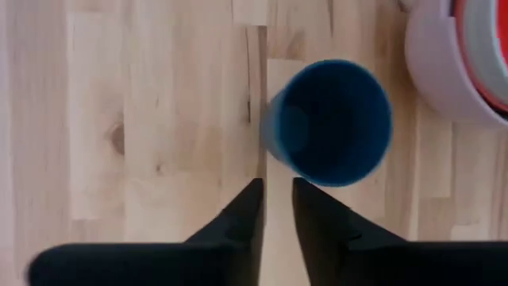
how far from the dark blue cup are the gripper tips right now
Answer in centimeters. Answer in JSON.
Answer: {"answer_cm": 14.0}
